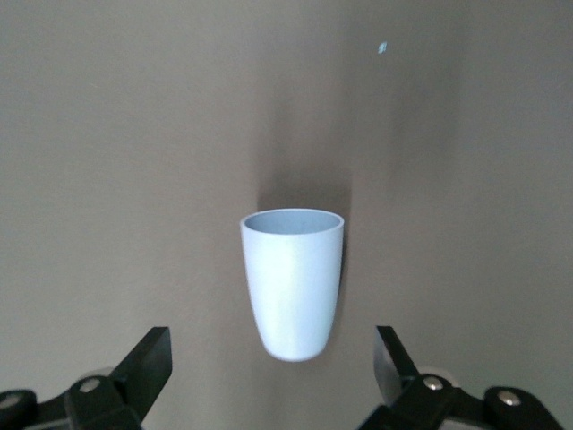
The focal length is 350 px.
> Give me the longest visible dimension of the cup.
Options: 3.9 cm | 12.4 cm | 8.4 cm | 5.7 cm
12.4 cm
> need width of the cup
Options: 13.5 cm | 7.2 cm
7.2 cm
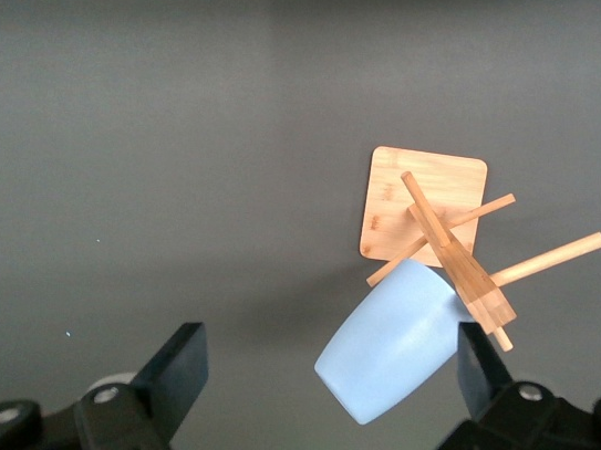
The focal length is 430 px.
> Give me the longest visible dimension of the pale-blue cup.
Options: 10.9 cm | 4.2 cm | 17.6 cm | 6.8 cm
10.9 cm
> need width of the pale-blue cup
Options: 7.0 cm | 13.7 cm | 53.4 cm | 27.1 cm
7.0 cm
